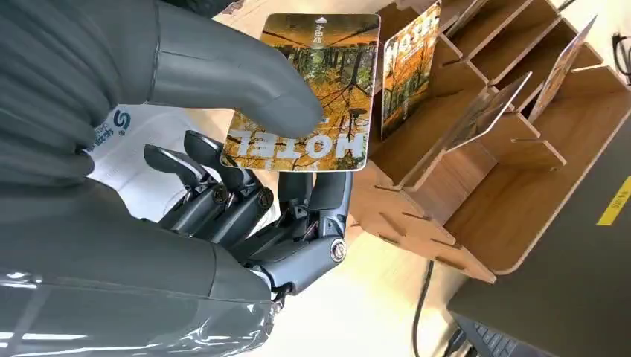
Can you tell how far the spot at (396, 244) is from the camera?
roughly 27.2 centimeters
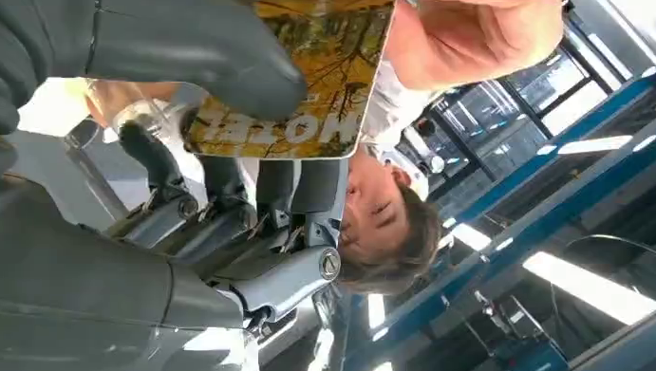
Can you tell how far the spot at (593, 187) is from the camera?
roughly 371.8 centimeters
